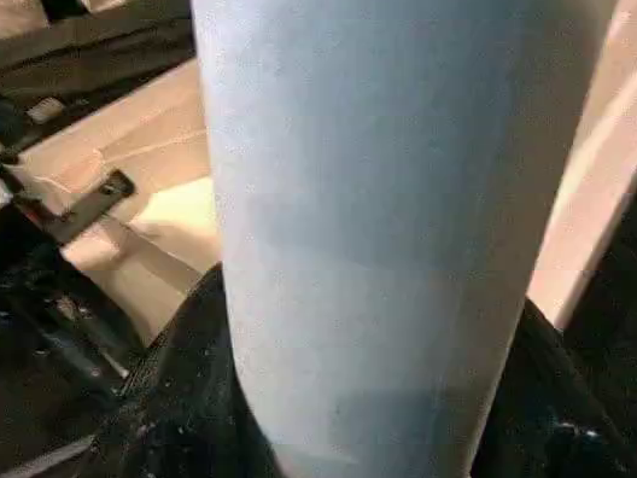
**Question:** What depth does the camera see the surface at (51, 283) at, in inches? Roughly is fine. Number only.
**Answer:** 8

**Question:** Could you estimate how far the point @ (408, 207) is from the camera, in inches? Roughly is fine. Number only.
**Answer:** 2

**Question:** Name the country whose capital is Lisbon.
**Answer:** Lisbon is the capital of Portugal.

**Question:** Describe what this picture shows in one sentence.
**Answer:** A large, smooth, pale object that narrows towards the bottom fills the middle of the view, with dark gripper parts on either side of its lower end and beige surfaces and black equipment behind it.

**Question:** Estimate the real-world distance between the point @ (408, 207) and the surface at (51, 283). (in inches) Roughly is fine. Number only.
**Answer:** 8

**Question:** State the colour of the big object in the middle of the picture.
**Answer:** It is a pale bluish grey.

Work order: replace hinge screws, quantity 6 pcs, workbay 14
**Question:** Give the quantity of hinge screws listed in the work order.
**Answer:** The quantity listed is 6 pcs.

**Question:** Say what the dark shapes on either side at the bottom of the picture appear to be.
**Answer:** They appear to be the fingers of the gripper.

